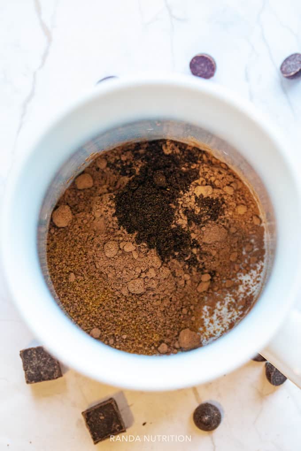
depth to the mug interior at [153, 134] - 8.1 inches
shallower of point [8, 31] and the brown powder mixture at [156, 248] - The brown powder mixture at [156, 248]
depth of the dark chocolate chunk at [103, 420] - 9.2 inches
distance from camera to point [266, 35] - 9.3 inches
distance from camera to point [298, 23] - 9.3 inches
